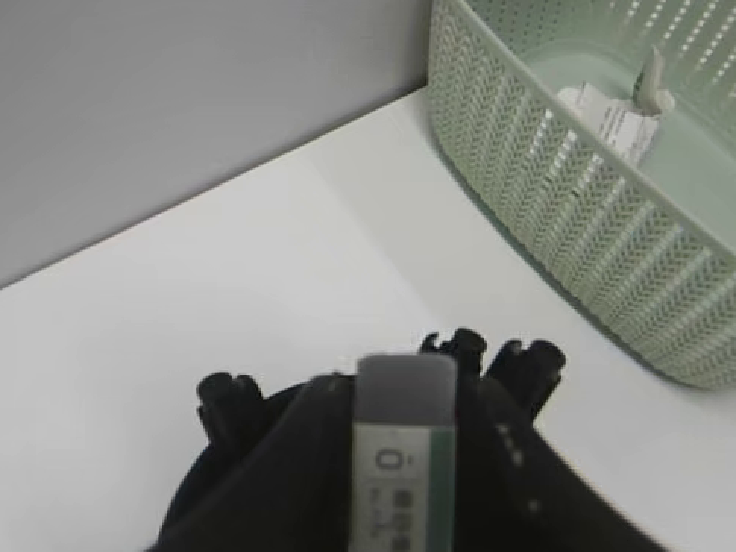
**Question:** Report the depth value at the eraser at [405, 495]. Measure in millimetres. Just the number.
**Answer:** 106

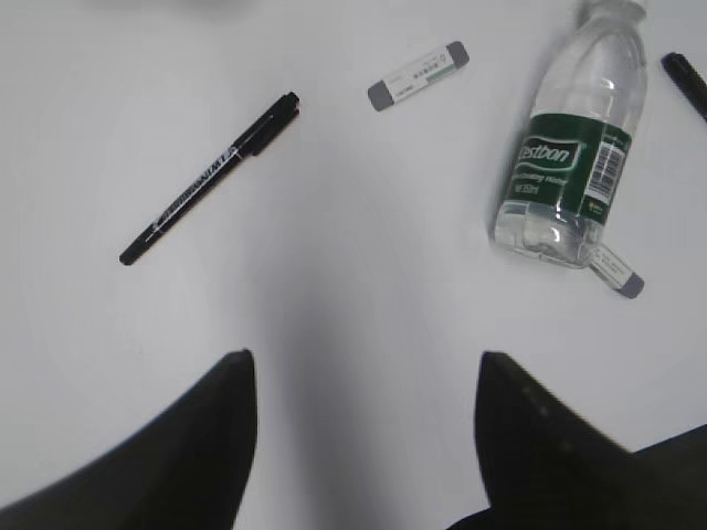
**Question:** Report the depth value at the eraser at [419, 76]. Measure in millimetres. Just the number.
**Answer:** 335

